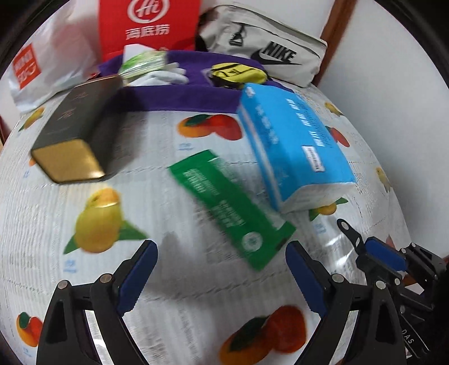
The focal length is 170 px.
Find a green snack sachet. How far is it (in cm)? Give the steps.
Location: (258, 231)
Edges: (179, 161), (278, 251)
Apparent span = sqrt((278 - 179)^2 + (251 - 161)^2) = 134 px
Physical span: about 12.6 cm
Depth = focal length * physical span / apparent span = 170 * 12.6 / 134 = 16.0 cm
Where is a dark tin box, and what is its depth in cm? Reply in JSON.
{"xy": [89, 133], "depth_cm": 10.3}
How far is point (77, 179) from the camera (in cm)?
13.2
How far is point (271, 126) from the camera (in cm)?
14.7
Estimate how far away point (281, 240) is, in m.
0.145
